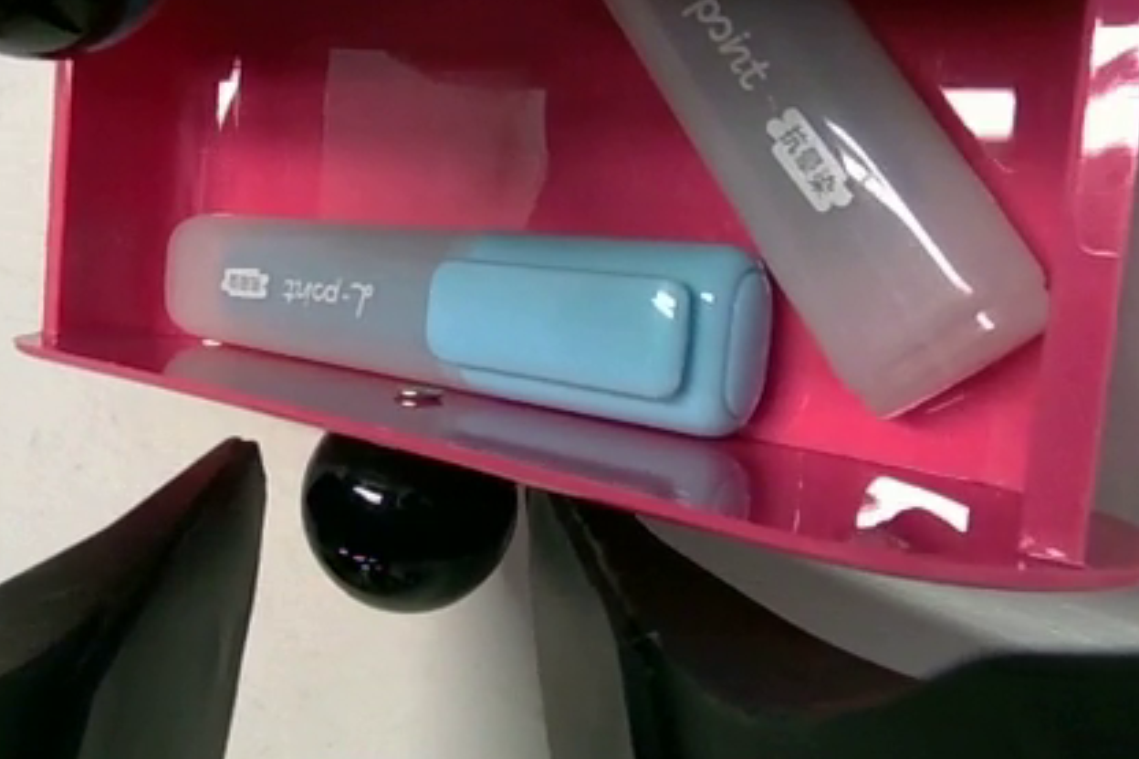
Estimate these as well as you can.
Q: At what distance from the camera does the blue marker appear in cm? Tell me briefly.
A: It's about 13.4cm away.
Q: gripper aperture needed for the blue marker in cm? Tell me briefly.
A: Approximately 2.2cm.
